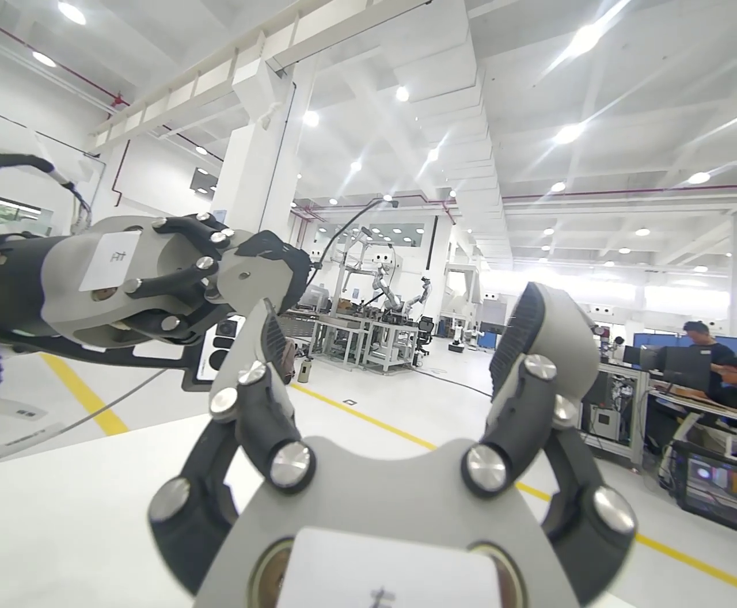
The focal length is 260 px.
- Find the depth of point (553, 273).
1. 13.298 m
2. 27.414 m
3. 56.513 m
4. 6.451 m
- 4
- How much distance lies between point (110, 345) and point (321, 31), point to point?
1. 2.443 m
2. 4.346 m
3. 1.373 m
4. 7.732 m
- 2
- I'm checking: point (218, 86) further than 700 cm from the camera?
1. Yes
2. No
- 2
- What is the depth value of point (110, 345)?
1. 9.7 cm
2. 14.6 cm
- 2
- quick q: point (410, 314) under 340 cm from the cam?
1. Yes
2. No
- 2
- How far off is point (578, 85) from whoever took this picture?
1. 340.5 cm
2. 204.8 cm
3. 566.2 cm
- 1
